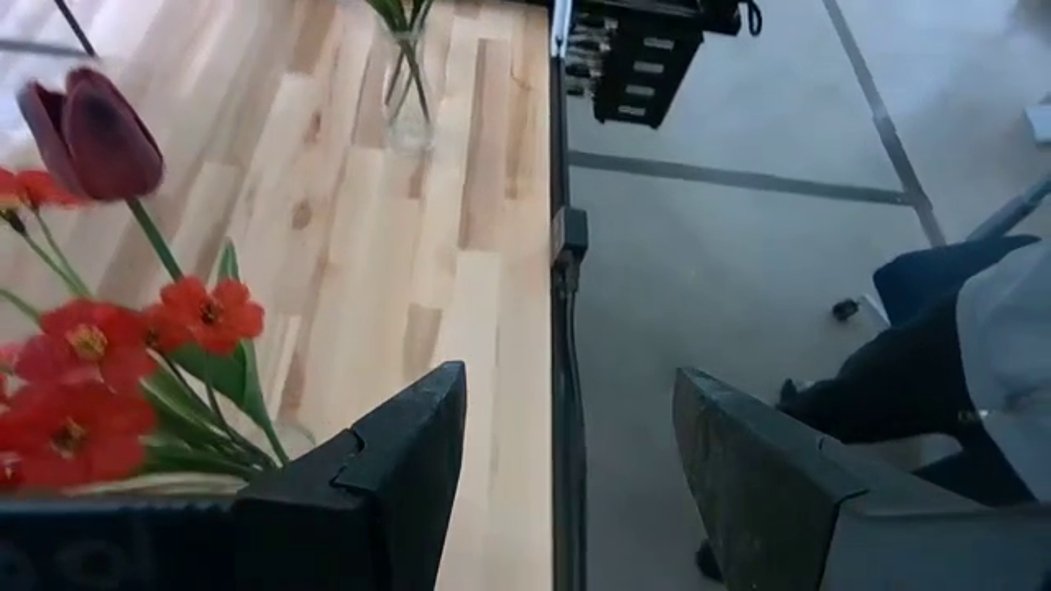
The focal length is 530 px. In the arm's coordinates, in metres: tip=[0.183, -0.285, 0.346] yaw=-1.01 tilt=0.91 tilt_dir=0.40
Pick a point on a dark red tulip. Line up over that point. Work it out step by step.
Dark red tulip: at (100, 153)
Where the gripper would land: (452, 559)
Offset right in the picture ~ -0.153 m
Offset up in the picture ~ 0.101 m
Picture right, in the arm's axes = (cos(yaw), sin(yaw)) = (cos(-1.01), sin(-1.01)) = (0.532, -0.847)
Picture up, in the arm's axes = (-sin(yaw), cos(yaw)) = (0.847, 0.532)
Move = offset right * picture right + offset up * picture up = -0.153 * (0.532, -0.847) + 0.101 * (0.847, 0.532) = (0.004, 0.183) m
Goal = tip + move = (0.183, -0.285) + (0.004, 0.183) = (0.187, -0.102) m
Distance to move = sqrt(0.004**2 + 0.183**2) = 0.183 m
Lined up already (within 0.02 m)? 0.183 >= 0.02, so no
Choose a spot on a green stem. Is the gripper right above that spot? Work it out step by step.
Green stem: at (140, 212)
Where the gripper would land: (452, 559)
Offset right in the picture ~ -0.154 m
Offset up in the picture ~ 0.103 m
Picture right, in the arm's axes = (cos(yaw), sin(yaw)) = (cos(-1.01), sin(-1.01)) = (0.532, -0.847)
Picture up, in the arm's axes = (-sin(yaw), cos(yaw)) = (0.847, 0.532)
Move = offset right * picture right + offset up * picture up = -0.154 * (0.532, -0.847) + 0.103 * (0.847, 0.532) = (0.005, 0.185) m
Goal = tip + move = (0.183, -0.285) + (0.005, 0.185) = (0.188, -0.100) m
Distance to move = sqrt(0.005**2 + 0.185**2) = 0.185 m
Lined up (within 0.02 m)? 0.185 >= 0.02, so no
